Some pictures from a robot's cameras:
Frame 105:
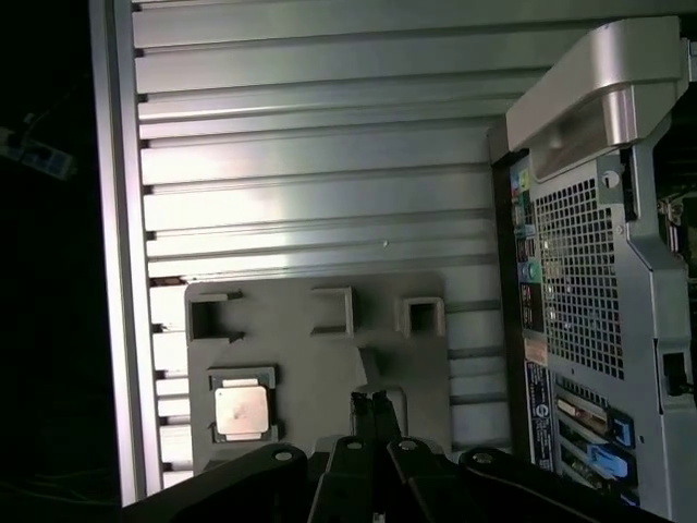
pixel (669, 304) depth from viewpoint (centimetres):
19.9
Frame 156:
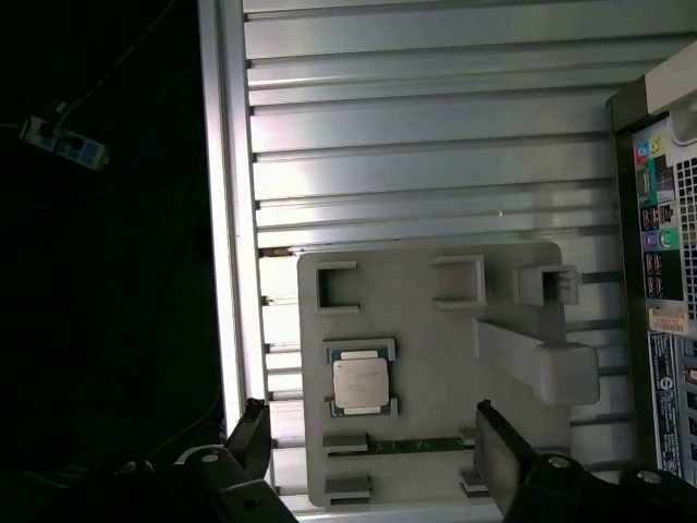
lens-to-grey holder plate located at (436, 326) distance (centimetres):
35.3
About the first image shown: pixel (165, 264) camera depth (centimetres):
37.1
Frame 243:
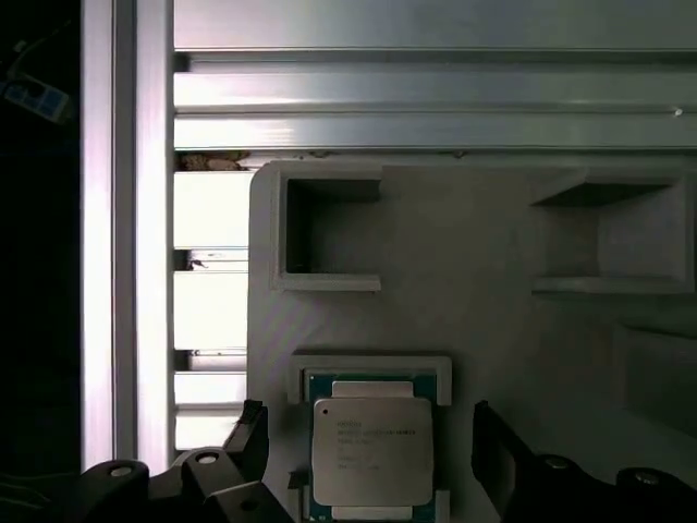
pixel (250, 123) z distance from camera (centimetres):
17.4
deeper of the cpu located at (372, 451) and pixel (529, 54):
pixel (529, 54)
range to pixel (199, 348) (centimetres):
17.2
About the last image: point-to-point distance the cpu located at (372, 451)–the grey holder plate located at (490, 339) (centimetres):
6.1
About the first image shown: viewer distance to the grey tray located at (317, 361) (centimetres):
36.2
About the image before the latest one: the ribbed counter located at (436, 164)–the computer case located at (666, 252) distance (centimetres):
18.4
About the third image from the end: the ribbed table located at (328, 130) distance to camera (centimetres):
37.1
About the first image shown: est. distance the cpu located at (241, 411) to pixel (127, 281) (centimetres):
15.0
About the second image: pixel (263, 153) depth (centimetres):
36.4
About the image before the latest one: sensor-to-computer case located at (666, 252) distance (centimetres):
31.6
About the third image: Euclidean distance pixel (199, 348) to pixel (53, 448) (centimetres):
111.3
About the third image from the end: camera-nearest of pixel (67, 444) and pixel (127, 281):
pixel (127, 281)
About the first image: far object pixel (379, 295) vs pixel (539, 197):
pixel (379, 295)
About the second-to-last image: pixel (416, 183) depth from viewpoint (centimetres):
36.0
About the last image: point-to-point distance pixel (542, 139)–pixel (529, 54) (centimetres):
3.5
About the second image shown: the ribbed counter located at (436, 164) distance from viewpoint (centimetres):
36.0
